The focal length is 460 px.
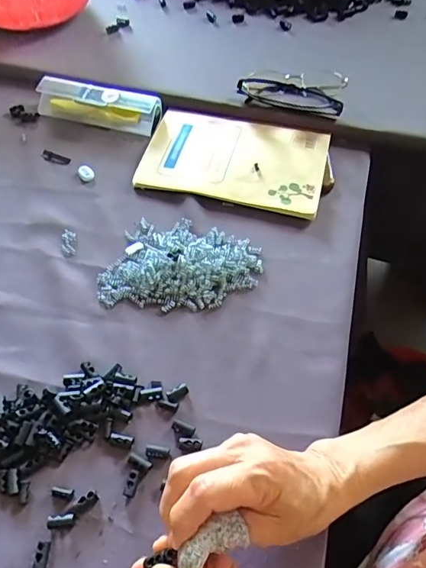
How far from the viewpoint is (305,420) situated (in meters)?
0.373

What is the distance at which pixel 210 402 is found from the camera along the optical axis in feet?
1.258

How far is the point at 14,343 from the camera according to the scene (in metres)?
0.415

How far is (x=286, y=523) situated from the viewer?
0.268 meters

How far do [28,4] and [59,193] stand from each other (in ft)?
1.007

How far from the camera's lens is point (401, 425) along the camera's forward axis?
1.086ft

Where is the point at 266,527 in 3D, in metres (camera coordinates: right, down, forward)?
(0.031, 0.143, 0.266)

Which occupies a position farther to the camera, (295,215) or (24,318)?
(295,215)

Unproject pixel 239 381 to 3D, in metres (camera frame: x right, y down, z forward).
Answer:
(0.023, 0.084, 0.394)

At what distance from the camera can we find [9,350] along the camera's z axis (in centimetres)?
41.0

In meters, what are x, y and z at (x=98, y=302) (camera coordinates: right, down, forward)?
(-0.109, 0.018, 0.439)

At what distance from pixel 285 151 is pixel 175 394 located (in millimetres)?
321

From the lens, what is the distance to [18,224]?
0.493 m

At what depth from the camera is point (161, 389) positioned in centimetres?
38.2

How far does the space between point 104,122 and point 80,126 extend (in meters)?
0.030

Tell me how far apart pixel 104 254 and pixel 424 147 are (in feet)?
1.297

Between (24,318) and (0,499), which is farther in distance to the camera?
(24,318)

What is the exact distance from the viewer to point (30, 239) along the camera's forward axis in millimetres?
483

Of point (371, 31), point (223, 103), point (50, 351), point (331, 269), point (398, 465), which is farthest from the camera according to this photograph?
point (371, 31)

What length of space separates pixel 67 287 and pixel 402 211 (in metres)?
0.439

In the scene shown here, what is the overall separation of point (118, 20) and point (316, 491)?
2.335 ft

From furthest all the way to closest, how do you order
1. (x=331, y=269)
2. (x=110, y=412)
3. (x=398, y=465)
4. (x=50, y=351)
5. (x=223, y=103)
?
1. (x=223, y=103)
2. (x=331, y=269)
3. (x=50, y=351)
4. (x=110, y=412)
5. (x=398, y=465)

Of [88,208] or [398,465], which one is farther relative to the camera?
[88,208]
